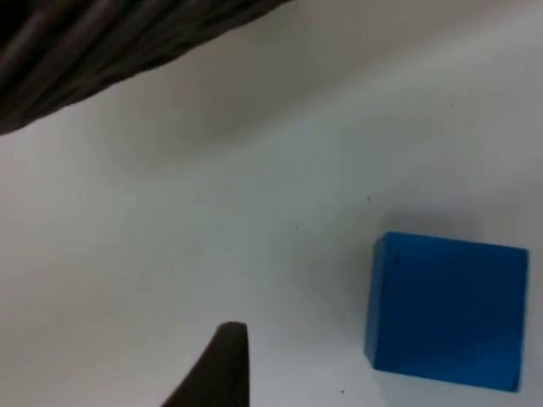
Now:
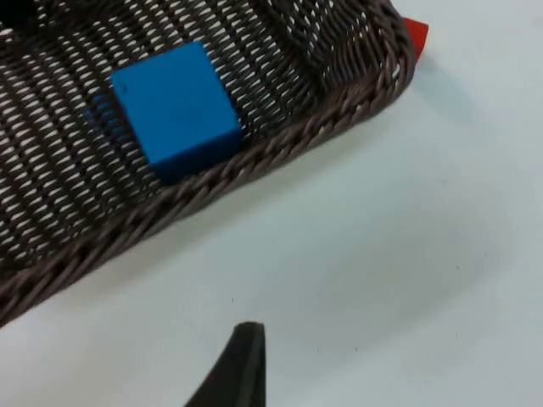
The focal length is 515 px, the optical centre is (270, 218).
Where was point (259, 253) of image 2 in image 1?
[424, 127]
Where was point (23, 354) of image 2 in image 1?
[46, 234]
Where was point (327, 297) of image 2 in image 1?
[538, 218]
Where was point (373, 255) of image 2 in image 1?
out of view
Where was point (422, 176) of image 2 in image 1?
out of view
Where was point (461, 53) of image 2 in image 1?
out of view
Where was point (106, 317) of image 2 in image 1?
[168, 197]
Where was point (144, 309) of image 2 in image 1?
[226, 193]
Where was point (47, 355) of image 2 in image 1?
[80, 241]
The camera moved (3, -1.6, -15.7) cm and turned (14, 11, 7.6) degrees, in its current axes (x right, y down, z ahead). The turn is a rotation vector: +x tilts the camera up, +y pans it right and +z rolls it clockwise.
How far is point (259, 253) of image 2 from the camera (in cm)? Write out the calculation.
In image 1: (424, 127)
Lens distortion: small
Corrected for the turn = (424, 127) rotated by (-14, -11, -7.6) degrees = (315, 243)
Shift in x = 315 − 259 = 56 px
Pixels from centre = 315 − 270 = 45 px
Depth = (focal length × move right − pixels from centre × move ahead) / shift = (515 × 3 − 45 × (-15.7)) / 56 = (1545 − (-706.5)) / 56 = 2251.5 / 56 = 40.2 cm
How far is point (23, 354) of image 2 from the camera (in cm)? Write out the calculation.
In image 1: (46, 234)
Lens distortion: small
Corrected for the turn = (46, 234) rotated by (-14, -11, -7.6) degrees = (-85, 416)
Shift in x = -85 − 23 = -108 px
Pixels from centre = -85 − 270 = -355 px
Depth = (focal length × move right − pixels from centre × move ahead) / shift = (515 × 3 − (-355) × (-15.7)) / (-108) = (1545 − 5573.5) / (-108) = -4028.5 / (-108) = 37.3 cm
